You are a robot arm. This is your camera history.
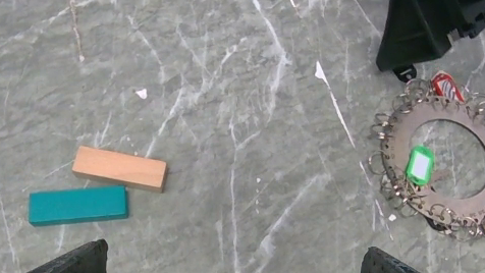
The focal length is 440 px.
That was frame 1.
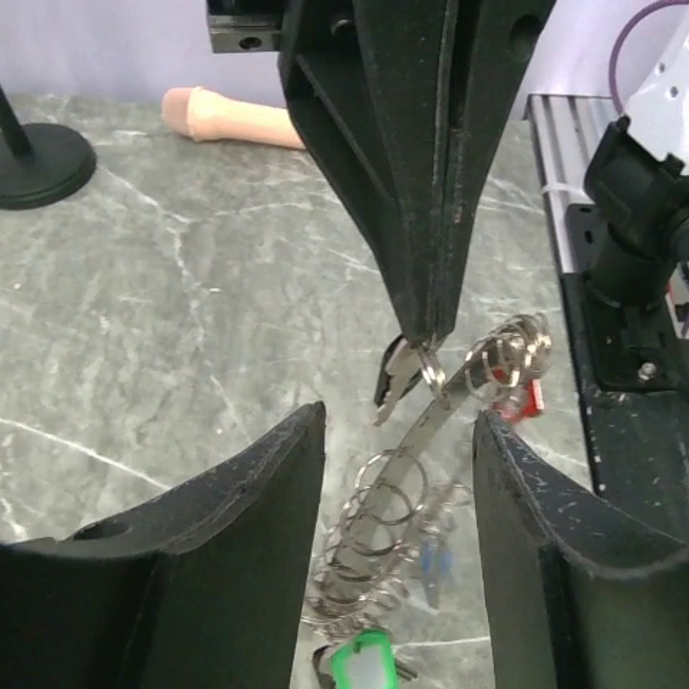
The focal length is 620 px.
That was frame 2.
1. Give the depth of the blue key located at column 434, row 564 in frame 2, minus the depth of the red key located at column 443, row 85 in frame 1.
-8.0 centimeters
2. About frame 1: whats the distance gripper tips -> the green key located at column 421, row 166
32.0 centimeters
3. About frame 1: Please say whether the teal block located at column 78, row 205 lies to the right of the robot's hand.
No
